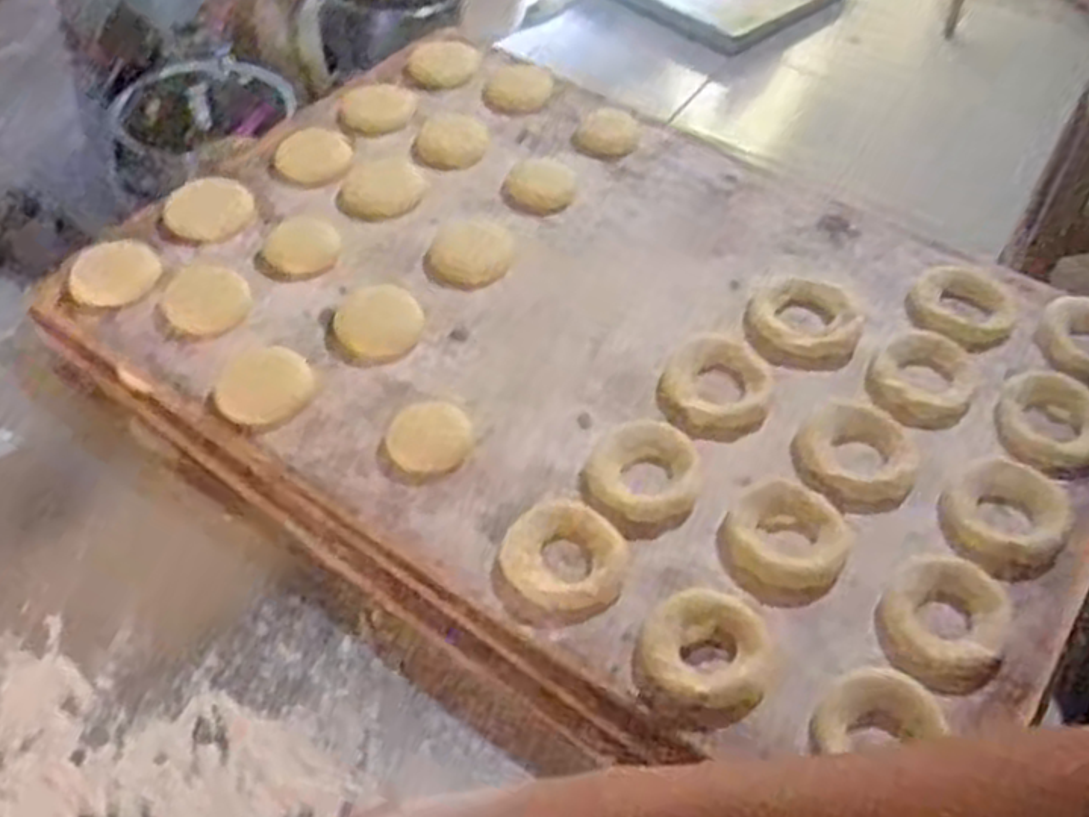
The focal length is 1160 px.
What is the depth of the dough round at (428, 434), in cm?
66.2
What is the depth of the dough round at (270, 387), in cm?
67.6
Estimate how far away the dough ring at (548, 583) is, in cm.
59.9
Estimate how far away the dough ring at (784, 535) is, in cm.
61.0
